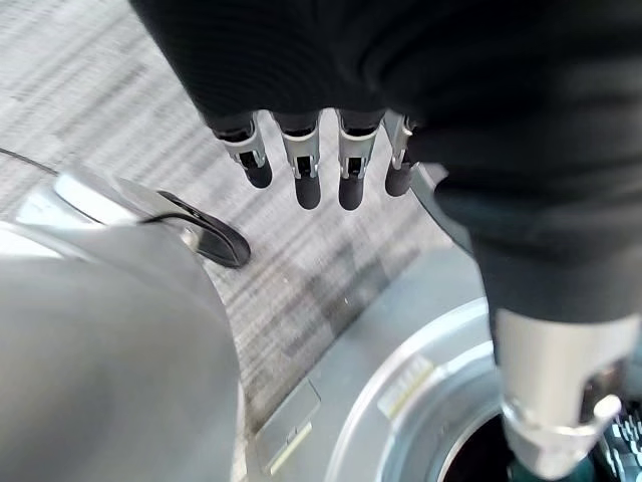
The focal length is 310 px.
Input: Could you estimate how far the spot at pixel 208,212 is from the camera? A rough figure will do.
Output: 21 in
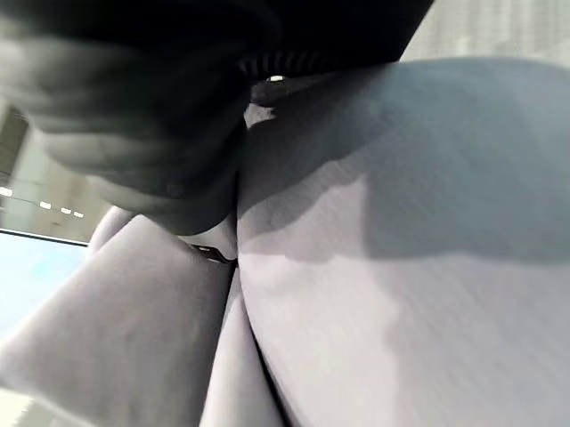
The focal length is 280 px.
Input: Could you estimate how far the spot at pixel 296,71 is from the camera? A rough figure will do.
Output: 3 in
